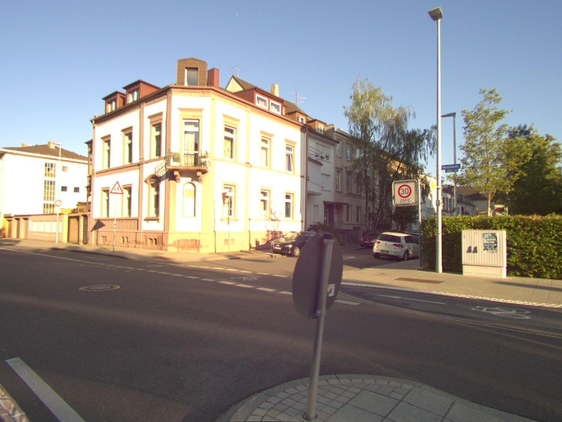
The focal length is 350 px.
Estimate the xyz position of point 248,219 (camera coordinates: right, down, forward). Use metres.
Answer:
(-2.15, 0.53, 23.04)

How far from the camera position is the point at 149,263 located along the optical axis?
49.1ft

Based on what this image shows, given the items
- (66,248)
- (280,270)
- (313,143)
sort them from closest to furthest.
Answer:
(280,270)
(66,248)
(313,143)

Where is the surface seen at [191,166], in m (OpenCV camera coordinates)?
(-5.36, -2.59, 20.86)

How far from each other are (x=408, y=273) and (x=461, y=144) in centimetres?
522

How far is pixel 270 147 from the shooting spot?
82.3 ft

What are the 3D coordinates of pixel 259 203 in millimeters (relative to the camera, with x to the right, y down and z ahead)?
(-1501, -507, 23911)

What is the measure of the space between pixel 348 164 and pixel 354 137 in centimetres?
403

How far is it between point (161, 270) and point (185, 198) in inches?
344

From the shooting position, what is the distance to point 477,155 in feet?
41.2

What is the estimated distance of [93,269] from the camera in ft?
38.7

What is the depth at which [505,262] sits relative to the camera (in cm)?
1065

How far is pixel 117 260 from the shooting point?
16.8 meters

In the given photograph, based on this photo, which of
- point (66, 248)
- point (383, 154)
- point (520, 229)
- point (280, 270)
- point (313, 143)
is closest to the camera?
point (520, 229)

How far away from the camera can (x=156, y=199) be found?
71.9 ft

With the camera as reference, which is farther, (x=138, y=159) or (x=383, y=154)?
(x=383, y=154)

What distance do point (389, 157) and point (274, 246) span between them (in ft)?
69.7

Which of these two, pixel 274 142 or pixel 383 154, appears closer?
pixel 274 142

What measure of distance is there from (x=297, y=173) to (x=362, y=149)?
14.3 m

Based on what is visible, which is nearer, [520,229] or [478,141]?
[520,229]

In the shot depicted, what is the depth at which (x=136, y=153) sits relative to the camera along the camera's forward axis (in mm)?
22747

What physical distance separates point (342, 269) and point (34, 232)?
3461 centimetres

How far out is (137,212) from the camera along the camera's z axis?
22366 mm
